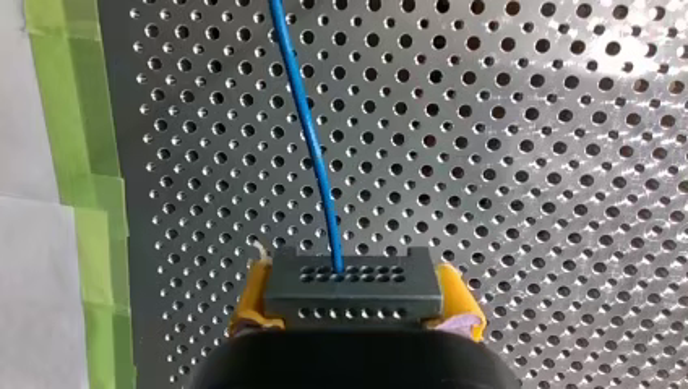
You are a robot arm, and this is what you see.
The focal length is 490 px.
[request] Estimate the camera's range to the perforated table at pixel <526, 162>. A rough figure will do. Spell it out.
[reply] thirty-one centimetres
[request] Which of these is closer to the viewer: point <81, 94> or point <563, 31>?
[reply] point <563, 31>
[request] Tell me by how much point <359, 219> is farther from the camera than point <614, 51>. A rough figure will do. Spell it out.
[reply] five centimetres
[request] If I'm looking through this camera, how far away is point <492, 234>? A rough figure will do. Spell it out.
[reply] thirty-three centimetres
